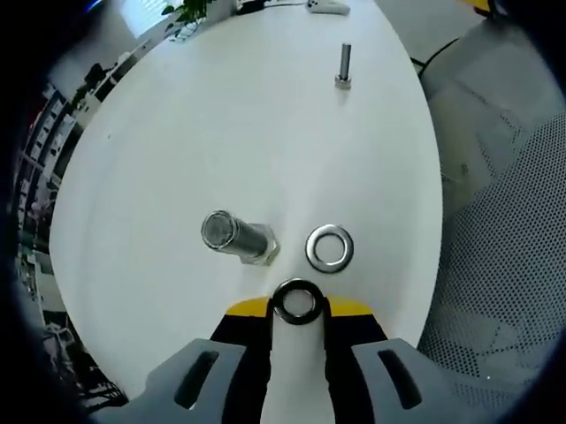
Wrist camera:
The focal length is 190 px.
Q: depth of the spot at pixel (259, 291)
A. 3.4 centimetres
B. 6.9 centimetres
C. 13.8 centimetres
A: C. 13.8 centimetres
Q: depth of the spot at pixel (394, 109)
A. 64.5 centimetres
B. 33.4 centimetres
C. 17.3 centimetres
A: C. 17.3 centimetres
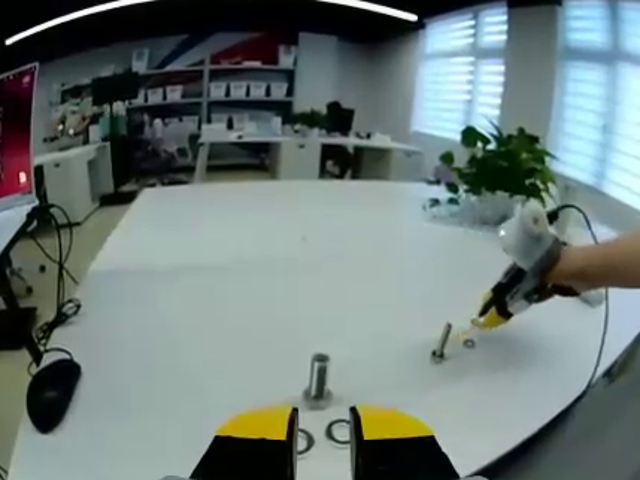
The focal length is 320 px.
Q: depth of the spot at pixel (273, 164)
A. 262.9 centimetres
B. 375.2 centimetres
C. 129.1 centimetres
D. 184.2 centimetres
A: B. 375.2 centimetres
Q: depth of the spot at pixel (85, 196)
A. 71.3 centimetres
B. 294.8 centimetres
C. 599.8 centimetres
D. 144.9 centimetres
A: B. 294.8 centimetres
